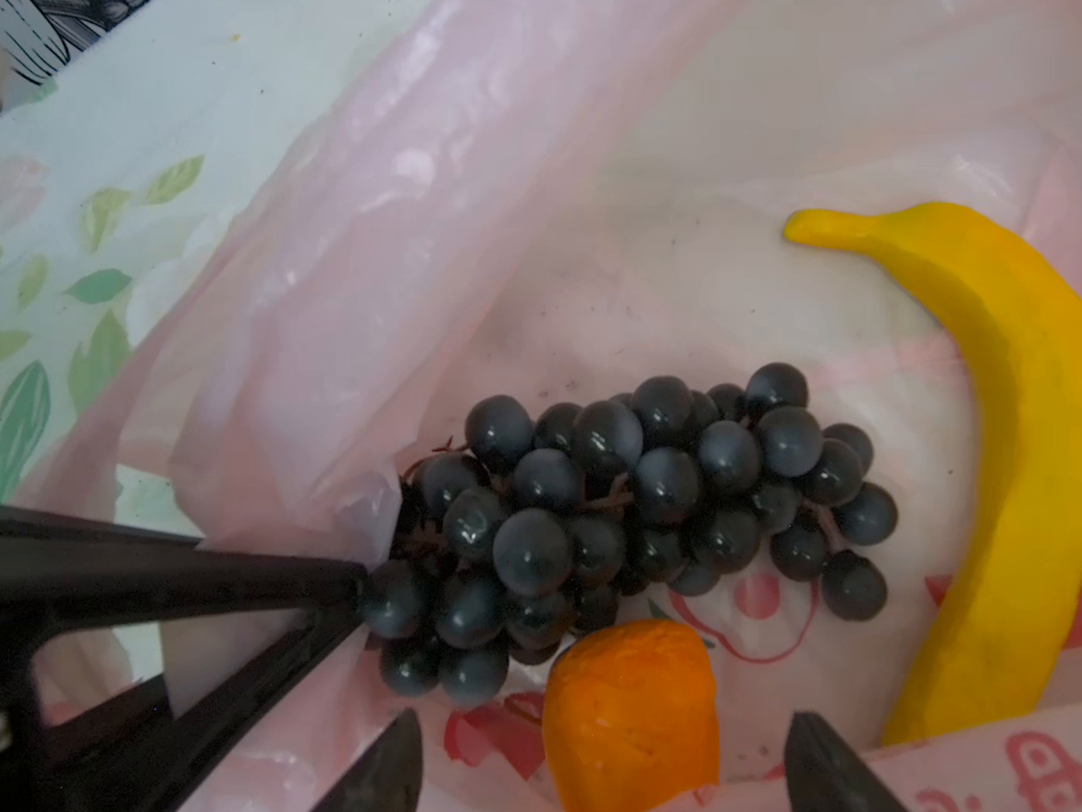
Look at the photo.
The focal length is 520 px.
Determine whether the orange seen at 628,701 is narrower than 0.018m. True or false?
false
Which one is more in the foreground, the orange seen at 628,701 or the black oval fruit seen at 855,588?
Pretty sure it's the orange.
